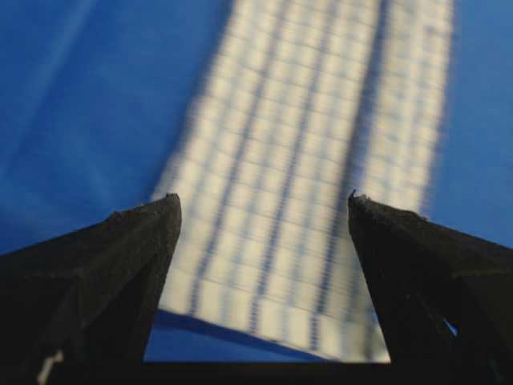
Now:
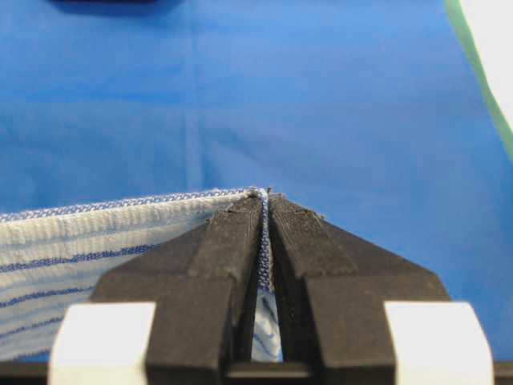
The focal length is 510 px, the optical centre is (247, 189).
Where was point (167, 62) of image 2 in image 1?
out of view
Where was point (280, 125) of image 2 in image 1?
out of view
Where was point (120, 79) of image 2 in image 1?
out of view
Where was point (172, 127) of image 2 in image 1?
out of view
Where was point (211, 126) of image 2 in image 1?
out of view
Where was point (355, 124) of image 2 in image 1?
out of view
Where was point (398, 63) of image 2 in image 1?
out of view
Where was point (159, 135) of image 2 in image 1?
out of view
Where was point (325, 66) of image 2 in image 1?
out of view
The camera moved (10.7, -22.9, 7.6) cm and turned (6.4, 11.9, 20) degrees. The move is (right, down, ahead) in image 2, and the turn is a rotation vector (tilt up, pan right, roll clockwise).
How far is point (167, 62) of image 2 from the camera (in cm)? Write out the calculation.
Match in image 1: out of view, so can't triangulate
Depth: about 40.2 cm
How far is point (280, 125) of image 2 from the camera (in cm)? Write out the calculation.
Match in image 1: out of view, so can't triangulate
Depth: about 38.5 cm
